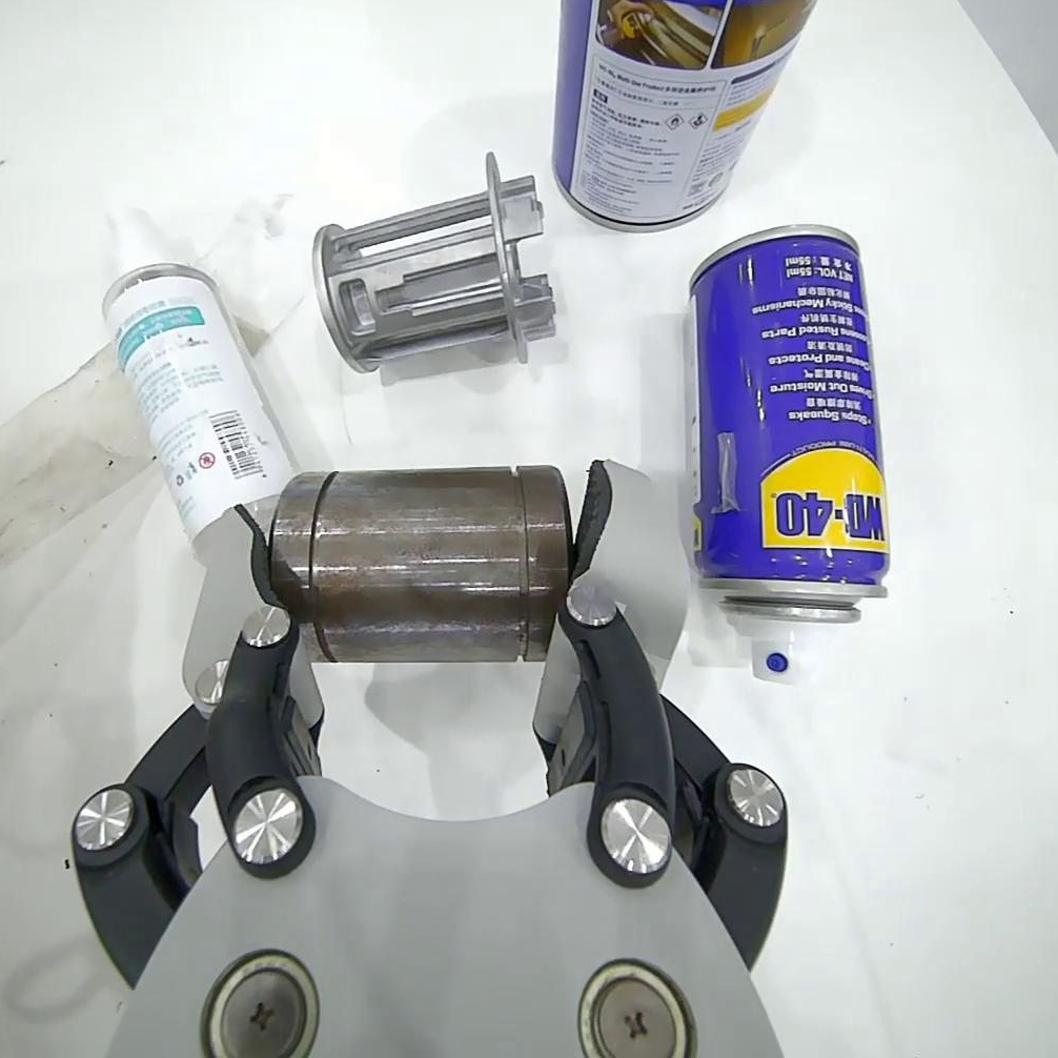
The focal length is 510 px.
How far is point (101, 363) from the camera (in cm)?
19.5
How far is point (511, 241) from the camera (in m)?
0.131
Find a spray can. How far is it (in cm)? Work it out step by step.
Position in the image: (788, 422)
Edge pixels: (692, 456), (880, 449)
Span in pixels = sqrt((880 - 692)^2 + (456 - 449)^2) = 188 px
True span: about 4.3 cm
Depth = focal length * true span / span in pixels = 510 * 4.3 / 188 = 11.7 cm
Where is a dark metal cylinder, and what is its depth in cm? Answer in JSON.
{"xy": [418, 577], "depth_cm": 10.7}
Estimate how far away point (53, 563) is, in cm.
18.6
